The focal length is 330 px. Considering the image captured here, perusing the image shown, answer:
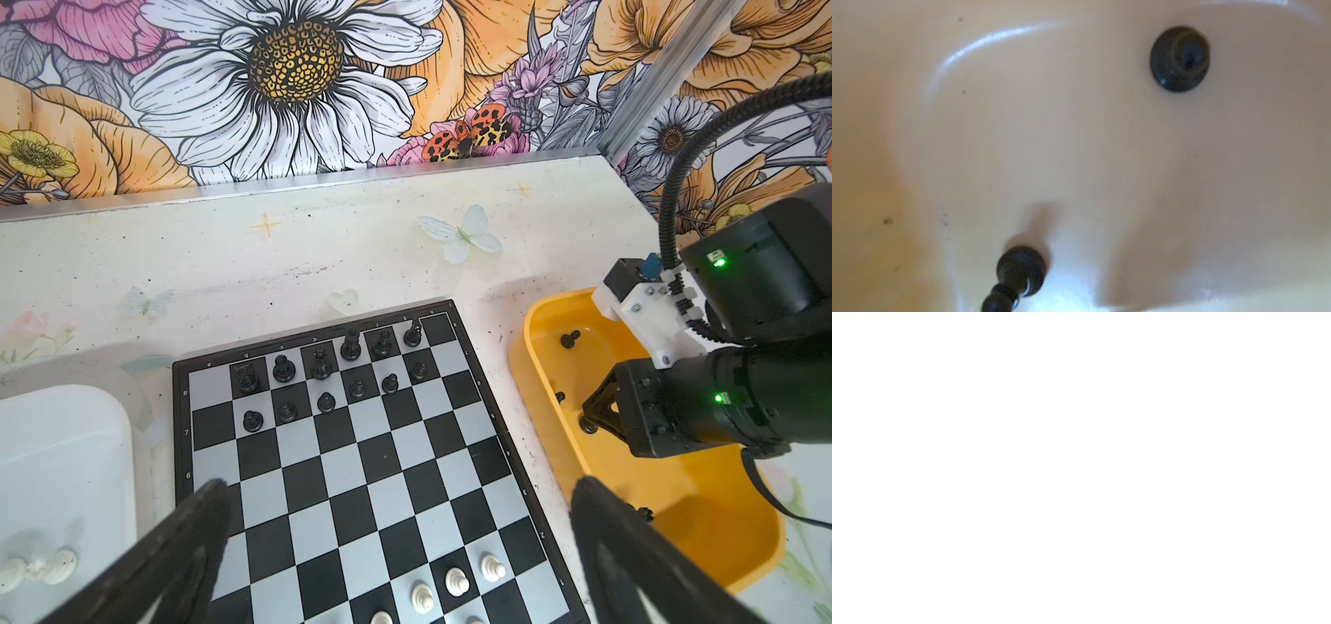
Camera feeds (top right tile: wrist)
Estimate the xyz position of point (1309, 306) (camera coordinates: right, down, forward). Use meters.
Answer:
(0.072, 0.045, 0.095)

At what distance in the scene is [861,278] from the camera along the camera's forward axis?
91mm

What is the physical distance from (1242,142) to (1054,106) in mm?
55

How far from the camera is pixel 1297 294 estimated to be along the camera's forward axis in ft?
0.312

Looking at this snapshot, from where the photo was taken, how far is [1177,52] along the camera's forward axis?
0.260 ft

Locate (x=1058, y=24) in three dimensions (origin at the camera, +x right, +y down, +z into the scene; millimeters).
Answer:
(-6, -33, 91)

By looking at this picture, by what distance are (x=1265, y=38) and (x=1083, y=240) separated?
0.247 feet

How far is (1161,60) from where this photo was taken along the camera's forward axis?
85mm

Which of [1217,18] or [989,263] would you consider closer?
[1217,18]

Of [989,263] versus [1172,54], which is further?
[989,263]

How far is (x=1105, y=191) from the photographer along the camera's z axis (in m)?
0.099

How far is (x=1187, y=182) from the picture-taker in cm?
9.5

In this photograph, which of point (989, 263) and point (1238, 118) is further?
point (989, 263)

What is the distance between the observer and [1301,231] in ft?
0.300

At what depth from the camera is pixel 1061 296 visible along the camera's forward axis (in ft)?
0.356

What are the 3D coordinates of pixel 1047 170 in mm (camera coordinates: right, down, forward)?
(-10, 5, 101)

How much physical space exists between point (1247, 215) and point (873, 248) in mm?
107

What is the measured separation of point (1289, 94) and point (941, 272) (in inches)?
4.69

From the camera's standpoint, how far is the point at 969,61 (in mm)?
98

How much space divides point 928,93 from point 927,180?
0.99 inches
